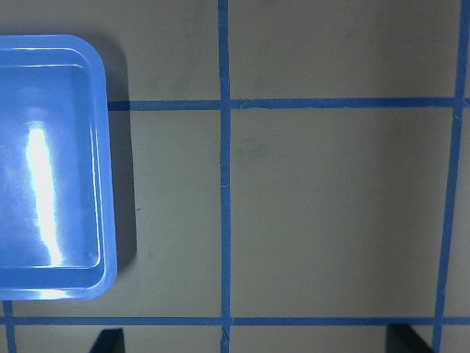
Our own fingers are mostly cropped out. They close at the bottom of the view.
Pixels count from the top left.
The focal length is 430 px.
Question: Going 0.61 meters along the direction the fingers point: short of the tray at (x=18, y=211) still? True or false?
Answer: false

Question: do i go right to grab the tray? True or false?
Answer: false

